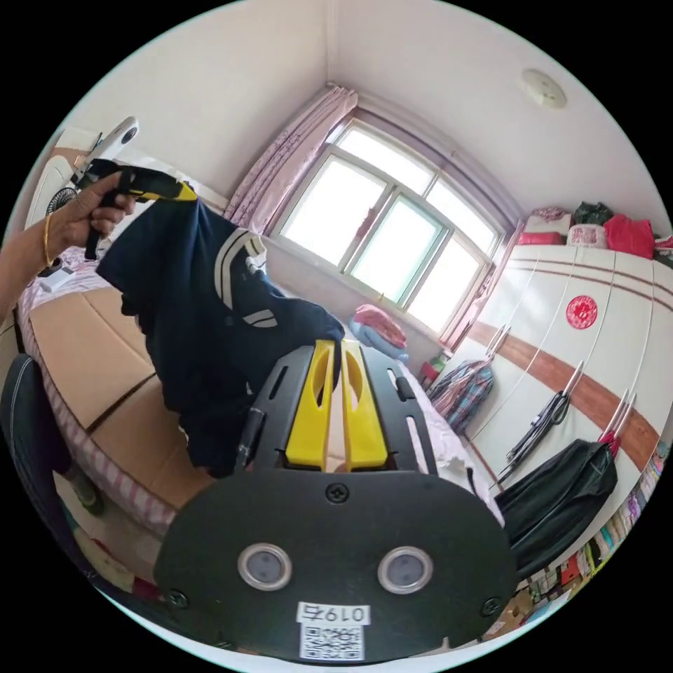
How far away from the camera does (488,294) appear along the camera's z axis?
246.2 centimetres

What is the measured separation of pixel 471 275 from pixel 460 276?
0.263 metres

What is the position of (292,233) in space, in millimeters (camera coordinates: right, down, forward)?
(-639, -1632, 2627)

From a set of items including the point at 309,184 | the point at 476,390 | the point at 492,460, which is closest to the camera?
the point at 492,460

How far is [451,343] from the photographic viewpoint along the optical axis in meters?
2.961

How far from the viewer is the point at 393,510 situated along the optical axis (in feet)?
0.130

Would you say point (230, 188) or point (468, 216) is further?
point (468, 216)

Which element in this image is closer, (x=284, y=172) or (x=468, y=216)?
(x=284, y=172)

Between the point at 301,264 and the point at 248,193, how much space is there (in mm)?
1191

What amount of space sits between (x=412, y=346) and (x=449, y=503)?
3.103 metres

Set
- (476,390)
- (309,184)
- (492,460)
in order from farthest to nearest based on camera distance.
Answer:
(309,184) → (476,390) → (492,460)

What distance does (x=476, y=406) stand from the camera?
1.806 metres

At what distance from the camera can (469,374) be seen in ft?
6.482

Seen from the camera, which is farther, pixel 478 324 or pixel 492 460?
pixel 478 324

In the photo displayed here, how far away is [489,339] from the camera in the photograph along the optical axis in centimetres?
210.3

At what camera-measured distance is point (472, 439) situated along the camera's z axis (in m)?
1.716

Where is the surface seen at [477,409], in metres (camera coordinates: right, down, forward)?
(1.594, 0.749, 1.817)

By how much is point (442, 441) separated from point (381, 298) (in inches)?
84.98

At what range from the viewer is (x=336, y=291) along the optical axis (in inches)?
101.85

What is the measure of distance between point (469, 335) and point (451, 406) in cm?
117.6

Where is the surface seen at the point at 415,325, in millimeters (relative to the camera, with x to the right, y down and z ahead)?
(1198, -265, 2819)

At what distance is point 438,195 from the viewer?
2.416 metres

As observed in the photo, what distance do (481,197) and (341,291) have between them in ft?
9.650
